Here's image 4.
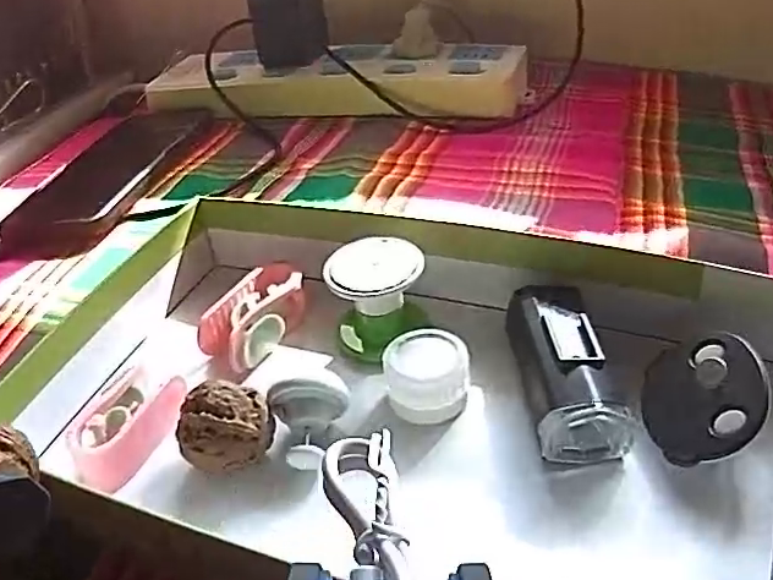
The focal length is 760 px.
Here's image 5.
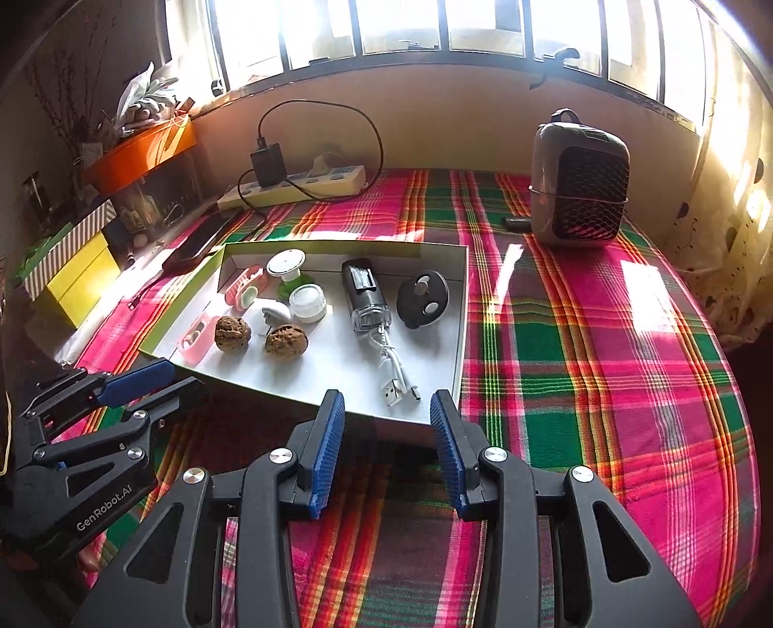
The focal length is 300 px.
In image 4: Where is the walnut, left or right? Left
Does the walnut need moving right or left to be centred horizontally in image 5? Right
